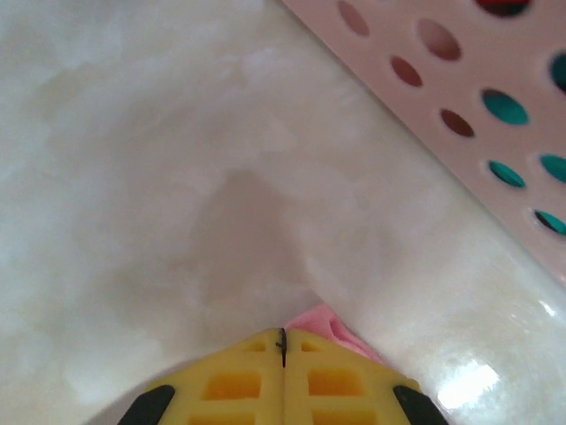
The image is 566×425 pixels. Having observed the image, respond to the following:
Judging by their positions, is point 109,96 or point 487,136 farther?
point 109,96

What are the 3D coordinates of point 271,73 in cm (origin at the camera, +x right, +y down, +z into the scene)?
(-0.3, -3.8, 9.2)

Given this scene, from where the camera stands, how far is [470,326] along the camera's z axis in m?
0.097

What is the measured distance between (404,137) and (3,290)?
11.7cm

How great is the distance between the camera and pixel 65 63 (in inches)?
3.56

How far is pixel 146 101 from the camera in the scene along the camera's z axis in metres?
0.092

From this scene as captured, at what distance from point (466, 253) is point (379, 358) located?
0.038 m

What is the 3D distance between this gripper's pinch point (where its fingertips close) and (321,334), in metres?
0.011

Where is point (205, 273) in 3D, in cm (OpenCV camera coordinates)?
(-2.1, 1.6, 9.5)

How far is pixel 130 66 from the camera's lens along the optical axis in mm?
91

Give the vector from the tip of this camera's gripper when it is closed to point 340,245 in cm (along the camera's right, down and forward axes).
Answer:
(1.5, -2.7, 0.2)

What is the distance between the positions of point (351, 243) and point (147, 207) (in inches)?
2.21

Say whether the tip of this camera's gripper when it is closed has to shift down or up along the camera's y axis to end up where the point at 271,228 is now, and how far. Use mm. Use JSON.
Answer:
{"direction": "up", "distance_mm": 32}

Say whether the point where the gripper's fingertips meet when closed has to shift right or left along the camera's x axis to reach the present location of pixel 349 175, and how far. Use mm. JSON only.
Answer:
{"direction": "right", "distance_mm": 17}

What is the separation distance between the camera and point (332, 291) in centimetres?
9.6

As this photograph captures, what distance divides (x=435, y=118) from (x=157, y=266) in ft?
0.256

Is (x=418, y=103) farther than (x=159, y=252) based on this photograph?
No

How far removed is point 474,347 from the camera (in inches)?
3.85

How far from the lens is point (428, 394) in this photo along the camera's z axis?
3.88 inches

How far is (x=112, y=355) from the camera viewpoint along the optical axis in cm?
9.6

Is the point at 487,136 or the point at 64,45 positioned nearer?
the point at 487,136

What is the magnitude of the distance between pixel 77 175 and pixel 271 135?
53 millimetres

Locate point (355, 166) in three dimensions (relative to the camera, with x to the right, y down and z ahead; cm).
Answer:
(2.0, -1.3, 9.4)

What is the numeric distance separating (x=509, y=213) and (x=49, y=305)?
0.401 ft

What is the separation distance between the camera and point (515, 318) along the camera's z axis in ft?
0.320
